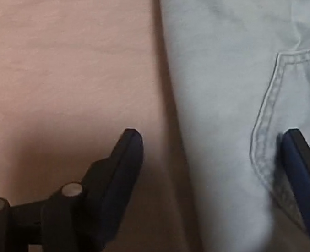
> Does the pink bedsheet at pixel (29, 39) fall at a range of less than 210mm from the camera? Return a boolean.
true
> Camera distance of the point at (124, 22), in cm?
14.7cm
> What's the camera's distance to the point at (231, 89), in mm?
112mm
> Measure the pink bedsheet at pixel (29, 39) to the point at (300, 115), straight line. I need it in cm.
14.2cm
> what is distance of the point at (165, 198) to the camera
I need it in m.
0.114m
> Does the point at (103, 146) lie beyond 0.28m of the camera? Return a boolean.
false
